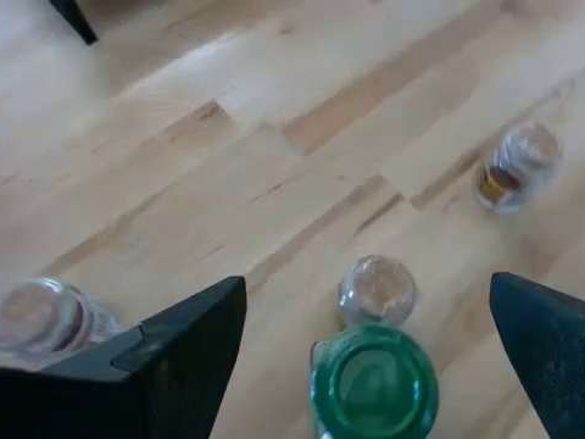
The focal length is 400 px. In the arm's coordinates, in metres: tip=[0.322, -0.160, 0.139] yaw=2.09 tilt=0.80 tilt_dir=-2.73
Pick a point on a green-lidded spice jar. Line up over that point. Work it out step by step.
Green-lidded spice jar: pixel (372, 378)
Spot straight below the gripper: (341, 323)
Error right in the picture: about 0.010 m
Error up in the picture: about -0.019 m
Picture right, in the arm's axes = (cos(yaw), sin(yaw)) = (cos(2.09), sin(2.09)) = (-0.496, 0.868)
Picture up, in the arm's axes = (-sin(yaw), cos(yaw)) = (-0.868, -0.496)
Move = error right * picture right + error up * picture up = 0.010 * (-0.496, 0.868) + (-0.019) * (-0.868, -0.496) = (0.012, 0.018) m
Target = tip + move = (0.322, -0.160) + (0.012, 0.018) = (0.334, -0.142) m
Distance to move = sqrt(0.012^2 + 0.018^2) = 0.022 m
Already lined up (within 0.02 m)? 0.022 >= 0.02, so no
